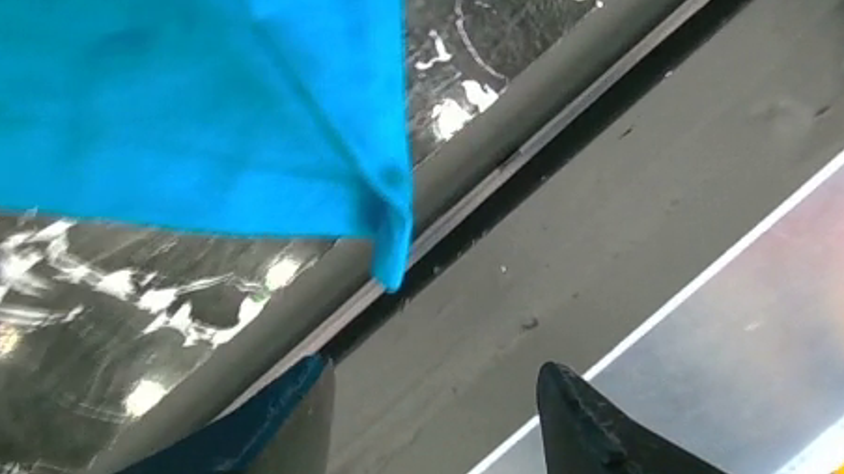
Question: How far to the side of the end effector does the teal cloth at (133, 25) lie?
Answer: 7.0 centimeters left

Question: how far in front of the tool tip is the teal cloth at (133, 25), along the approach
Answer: About 6.9 centimeters

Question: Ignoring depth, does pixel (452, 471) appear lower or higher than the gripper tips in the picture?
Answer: Lower

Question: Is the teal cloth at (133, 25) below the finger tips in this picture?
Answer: No

